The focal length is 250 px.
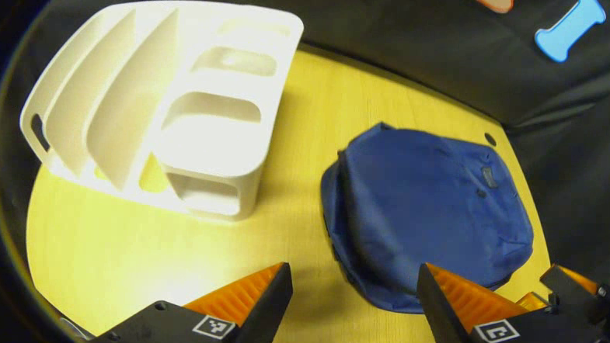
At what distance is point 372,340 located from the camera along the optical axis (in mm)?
259

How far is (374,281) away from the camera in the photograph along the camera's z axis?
0.274 metres

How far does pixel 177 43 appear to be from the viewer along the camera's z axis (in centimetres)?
29.1

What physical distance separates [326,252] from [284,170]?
14.8 cm

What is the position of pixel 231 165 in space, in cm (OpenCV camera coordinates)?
(-6.2, -0.5, 20.1)

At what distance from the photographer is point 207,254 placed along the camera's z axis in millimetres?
285

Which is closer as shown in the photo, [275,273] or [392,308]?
[275,273]

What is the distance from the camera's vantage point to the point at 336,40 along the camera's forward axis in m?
0.475

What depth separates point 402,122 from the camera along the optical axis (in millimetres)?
494

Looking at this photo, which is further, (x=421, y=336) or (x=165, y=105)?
(x=421, y=336)

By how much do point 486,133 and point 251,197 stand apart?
0.674 m

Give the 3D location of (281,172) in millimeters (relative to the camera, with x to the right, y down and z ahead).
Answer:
(-35, 2, 369)

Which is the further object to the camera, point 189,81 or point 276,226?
point 276,226

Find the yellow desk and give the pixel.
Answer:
[119, 254]

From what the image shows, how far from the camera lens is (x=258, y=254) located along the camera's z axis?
301 millimetres

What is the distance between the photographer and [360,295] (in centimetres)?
29.6

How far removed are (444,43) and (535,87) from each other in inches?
12.92

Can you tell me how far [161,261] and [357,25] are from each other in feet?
1.860
